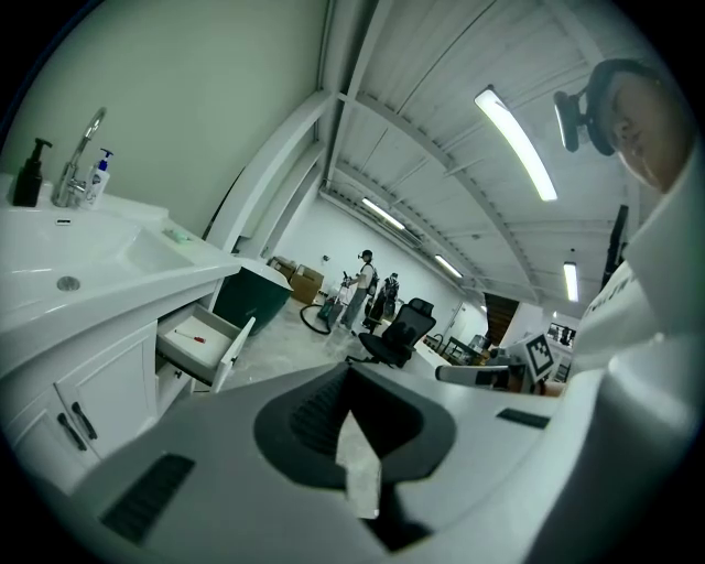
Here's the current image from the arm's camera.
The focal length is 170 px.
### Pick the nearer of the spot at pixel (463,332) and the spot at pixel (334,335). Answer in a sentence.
Between the spot at pixel (463,332) and the spot at pixel (334,335), the one closer to the camera is the spot at pixel (334,335).

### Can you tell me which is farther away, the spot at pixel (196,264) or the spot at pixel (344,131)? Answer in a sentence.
Ranking the spot at pixel (196,264) and the spot at pixel (344,131) by depth, the farther comes out as the spot at pixel (344,131).

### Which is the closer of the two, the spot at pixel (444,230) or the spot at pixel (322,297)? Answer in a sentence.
In the depth comparison of the spot at pixel (444,230) and the spot at pixel (322,297), the closer one is the spot at pixel (444,230).

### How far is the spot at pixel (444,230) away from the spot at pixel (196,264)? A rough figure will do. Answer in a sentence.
A straight line from the spot at pixel (444,230) to the spot at pixel (196,264) would be 422 cm long.

